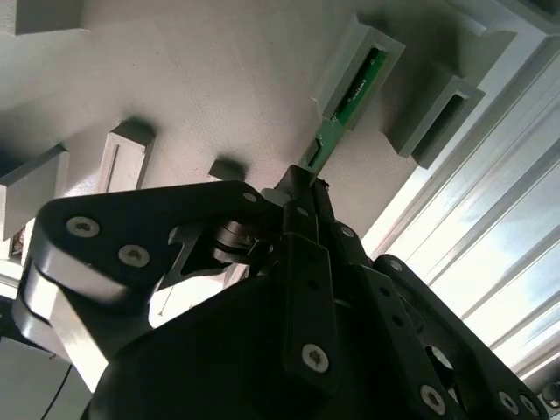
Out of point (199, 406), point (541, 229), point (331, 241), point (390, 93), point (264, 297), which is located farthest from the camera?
point (541, 229)

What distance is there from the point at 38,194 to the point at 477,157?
21.4 cm

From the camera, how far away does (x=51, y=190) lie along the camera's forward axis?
17.4cm

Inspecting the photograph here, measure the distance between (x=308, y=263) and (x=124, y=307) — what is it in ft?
0.15

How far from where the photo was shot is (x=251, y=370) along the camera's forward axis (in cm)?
6.5

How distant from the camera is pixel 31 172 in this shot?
0.495ft

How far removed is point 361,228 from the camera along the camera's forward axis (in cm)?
18.8

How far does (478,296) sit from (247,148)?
173 mm

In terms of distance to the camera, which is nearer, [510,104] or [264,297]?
[264,297]

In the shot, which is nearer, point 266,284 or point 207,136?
point 266,284

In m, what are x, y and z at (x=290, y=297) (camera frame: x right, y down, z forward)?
(0.003, 0.020, 0.076)

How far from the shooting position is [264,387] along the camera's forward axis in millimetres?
63

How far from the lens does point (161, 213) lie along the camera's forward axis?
0.295ft

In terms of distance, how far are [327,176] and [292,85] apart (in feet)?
0.15

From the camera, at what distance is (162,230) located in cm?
8.5

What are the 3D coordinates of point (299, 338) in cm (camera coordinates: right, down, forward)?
(0.4, 2.5, 6.7)

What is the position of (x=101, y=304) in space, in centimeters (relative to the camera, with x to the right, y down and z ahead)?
(-3.6, 2.0, 7.1)

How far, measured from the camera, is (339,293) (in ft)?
0.34

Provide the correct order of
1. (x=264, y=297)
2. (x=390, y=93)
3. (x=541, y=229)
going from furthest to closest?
(x=541, y=229) > (x=390, y=93) > (x=264, y=297)

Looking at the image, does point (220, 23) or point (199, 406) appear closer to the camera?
point (199, 406)

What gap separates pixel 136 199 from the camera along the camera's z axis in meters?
0.09

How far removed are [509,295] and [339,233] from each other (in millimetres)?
160

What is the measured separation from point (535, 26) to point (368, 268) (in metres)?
0.09
